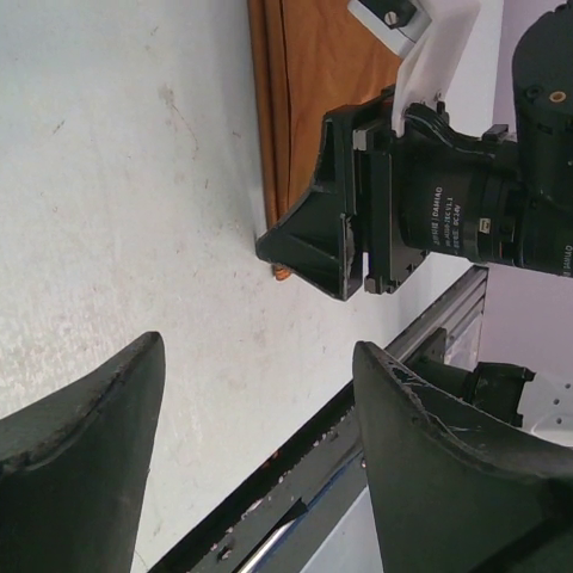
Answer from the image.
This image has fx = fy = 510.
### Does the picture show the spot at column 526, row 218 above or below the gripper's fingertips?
Above.

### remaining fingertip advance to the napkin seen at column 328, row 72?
About 0.264 m.

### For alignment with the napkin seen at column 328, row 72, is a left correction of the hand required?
No.

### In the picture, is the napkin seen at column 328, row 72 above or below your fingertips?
Above.

